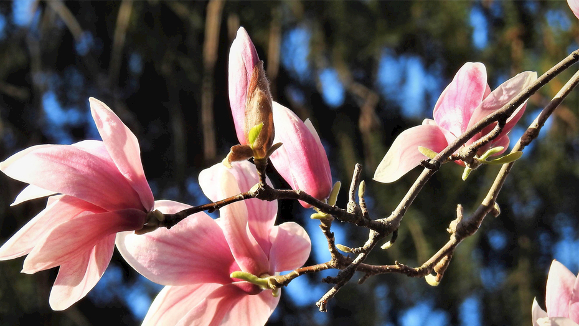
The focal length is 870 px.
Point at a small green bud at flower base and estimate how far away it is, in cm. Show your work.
Pixel: (505, 158)
Edge pixels: (484, 163), (522, 153)
Size in the image = sqrt((522 - 484)^2 + (163 - 153)^2) = 39 px
Physical size ≈ 1.5 cm
Distance = focal length * physical size / size in the image = 870 * 1.5 / 39 = 33.5 cm
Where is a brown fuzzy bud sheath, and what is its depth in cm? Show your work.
Pixel: (259, 110)
Edge pixels: (257, 63), (262, 156)
Size in the image = sqrt((262 - 257)^2 + (156 - 63)^2) = 93 px
Physical size ≈ 3.3 cm
Distance = focal length * physical size / size in the image = 870 * 3.3 / 93 = 30.9 cm
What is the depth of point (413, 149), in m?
0.382
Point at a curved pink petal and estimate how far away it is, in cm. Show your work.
Pixel: (72, 176)
Edge pixels: (9, 158), (137, 194)
Size in the image = sqrt((137 - 9)^2 + (194 - 158)^2) = 133 px
Physical size ≈ 5.0 cm
Distance = focal length * physical size / size in the image = 870 * 5.0 / 133 = 32.7 cm
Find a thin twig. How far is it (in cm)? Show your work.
Pixel: (353, 189)
Edge pixels: (350, 212), (358, 163)
Size in the image = sqrt((358 - 350)^2 + (212 - 163)^2) = 50 px
Physical size ≈ 2.0 cm
Distance = focal length * physical size / size in the image = 870 * 2.0 / 50 = 34.8 cm
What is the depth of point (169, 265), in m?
0.350
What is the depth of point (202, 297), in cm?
36.9
